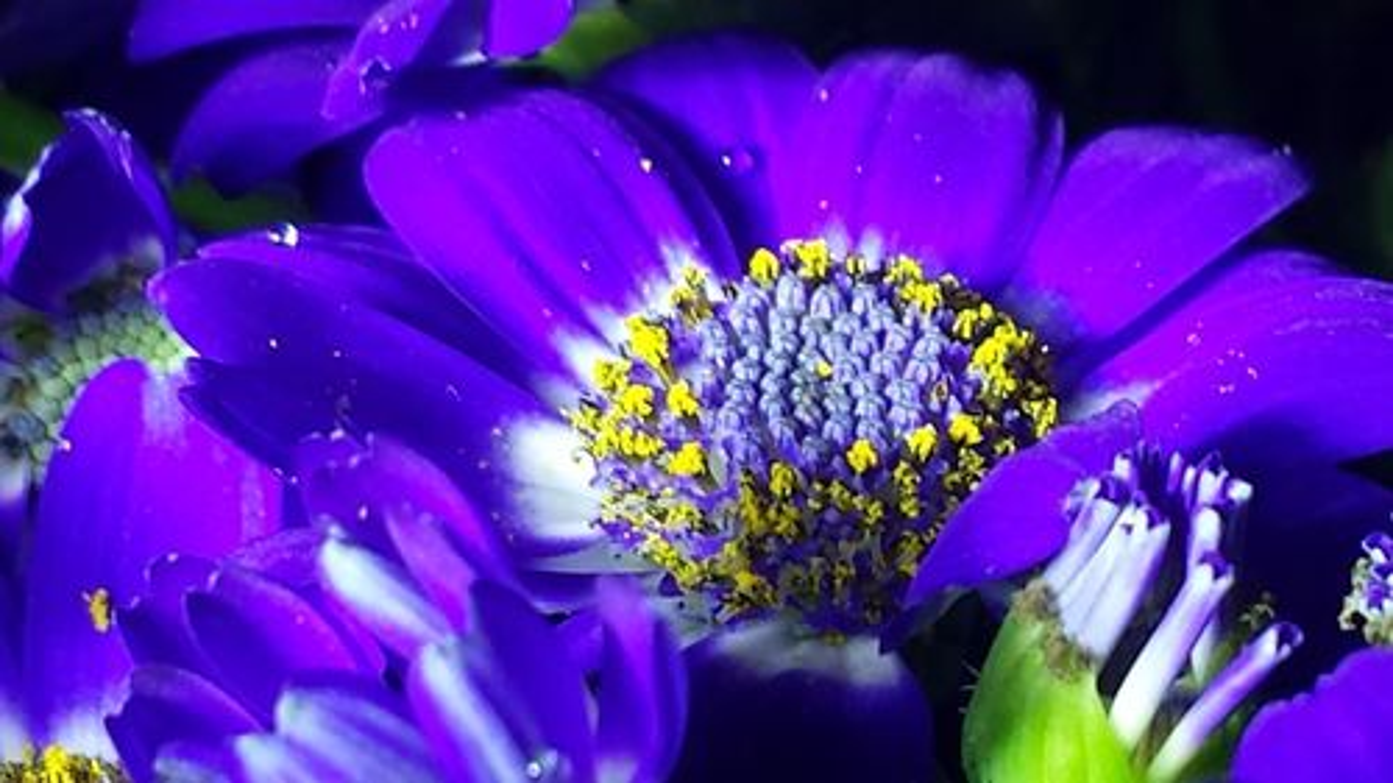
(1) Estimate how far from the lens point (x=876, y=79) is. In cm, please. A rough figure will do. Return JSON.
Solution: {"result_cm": 13}
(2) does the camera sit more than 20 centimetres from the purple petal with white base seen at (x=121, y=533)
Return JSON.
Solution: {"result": false}
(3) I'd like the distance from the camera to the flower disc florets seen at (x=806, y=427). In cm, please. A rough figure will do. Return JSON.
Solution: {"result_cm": 13}
